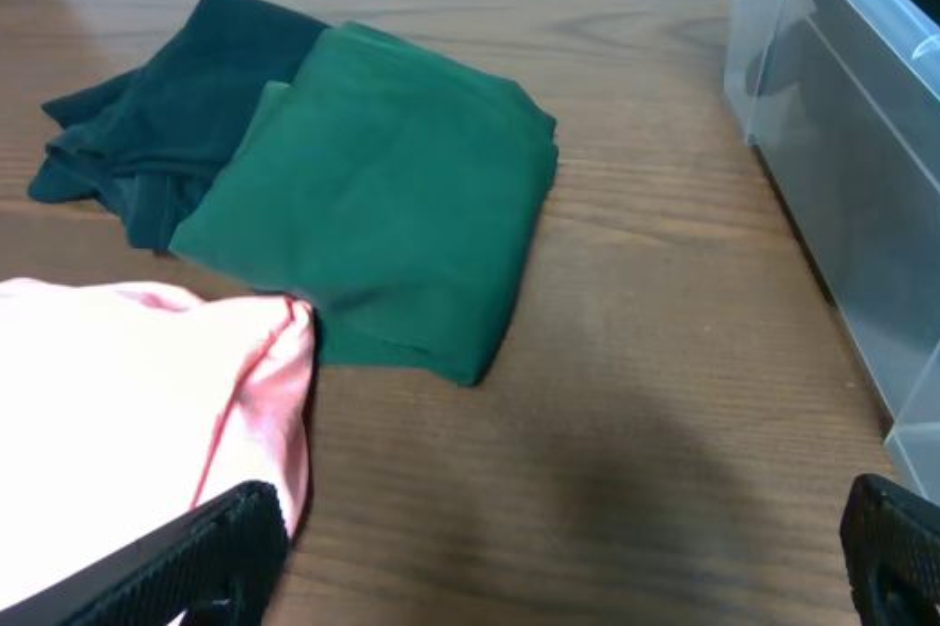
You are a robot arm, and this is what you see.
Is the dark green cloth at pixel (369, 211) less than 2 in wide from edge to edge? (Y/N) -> N
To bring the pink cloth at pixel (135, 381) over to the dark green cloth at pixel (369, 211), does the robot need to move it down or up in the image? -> up
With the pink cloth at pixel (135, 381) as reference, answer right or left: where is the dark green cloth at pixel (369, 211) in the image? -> right
